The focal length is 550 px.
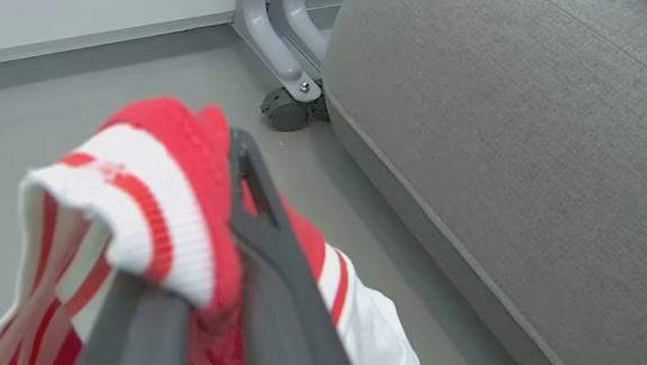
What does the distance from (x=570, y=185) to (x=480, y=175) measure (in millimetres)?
75

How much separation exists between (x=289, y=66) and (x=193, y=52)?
18.0 cm

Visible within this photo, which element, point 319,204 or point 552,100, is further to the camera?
point 319,204

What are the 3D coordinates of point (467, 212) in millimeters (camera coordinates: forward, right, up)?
(518, 121, -24)

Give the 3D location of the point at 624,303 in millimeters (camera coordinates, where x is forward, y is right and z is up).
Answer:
(424, 196, -79)

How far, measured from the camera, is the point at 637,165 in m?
0.399

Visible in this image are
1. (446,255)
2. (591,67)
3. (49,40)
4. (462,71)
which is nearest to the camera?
(591,67)

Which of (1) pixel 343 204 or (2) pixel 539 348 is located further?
(1) pixel 343 204

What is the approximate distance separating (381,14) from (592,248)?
0.875ft

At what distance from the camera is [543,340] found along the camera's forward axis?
0.496 m

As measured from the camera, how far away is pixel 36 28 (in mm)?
626

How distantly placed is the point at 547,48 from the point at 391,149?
18.1 centimetres

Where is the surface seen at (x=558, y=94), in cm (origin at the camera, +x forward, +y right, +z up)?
(42.9, 16.5, 6.4)

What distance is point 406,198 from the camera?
585 millimetres

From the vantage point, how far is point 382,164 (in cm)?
59.6

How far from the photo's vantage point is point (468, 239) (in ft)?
1.729

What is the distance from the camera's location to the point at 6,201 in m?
0.569

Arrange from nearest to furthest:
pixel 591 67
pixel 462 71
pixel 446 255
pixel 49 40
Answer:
1. pixel 591 67
2. pixel 462 71
3. pixel 446 255
4. pixel 49 40

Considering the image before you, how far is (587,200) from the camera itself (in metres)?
0.425

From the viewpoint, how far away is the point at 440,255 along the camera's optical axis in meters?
0.575

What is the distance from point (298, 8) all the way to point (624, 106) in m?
0.512

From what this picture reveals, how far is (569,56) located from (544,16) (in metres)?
0.038

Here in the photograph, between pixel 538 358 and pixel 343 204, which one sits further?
pixel 343 204
